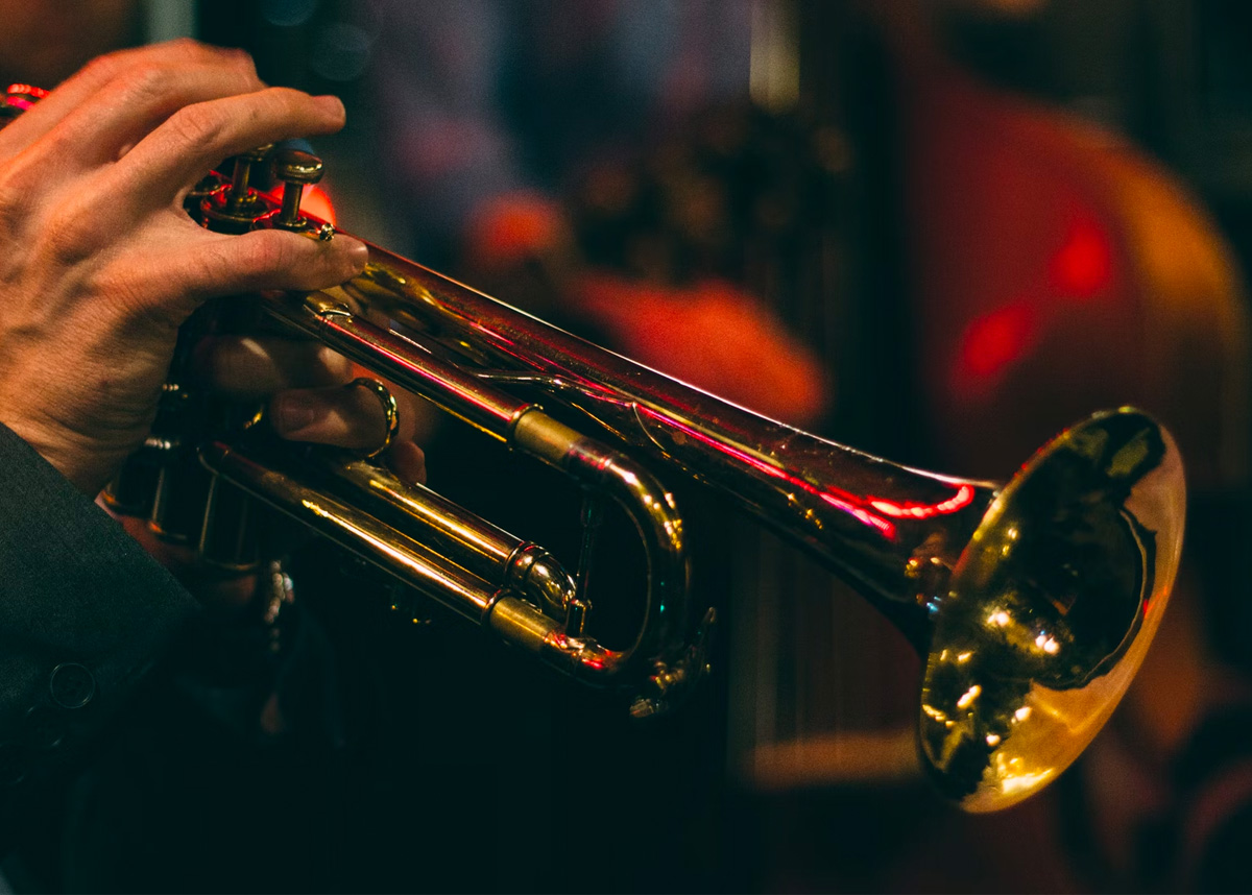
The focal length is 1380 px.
- The silver ring at pixel (x=387, y=412) is how far from the camera?
- About 42.6 cm
- Tell me the distance from the viewpoint to the trumpet bell.
- About 40.1 cm
- Report the point-to-point distance between pixel (x=351, y=509) and the silver ring at pixel (x=387, y=412).
- About 3.2 cm
- camera to pixel (x=50, y=121) distance pls
- About 38.2 cm
- I'd like the distance from the camera to pixel (x=351, y=509).
- About 41.9 cm
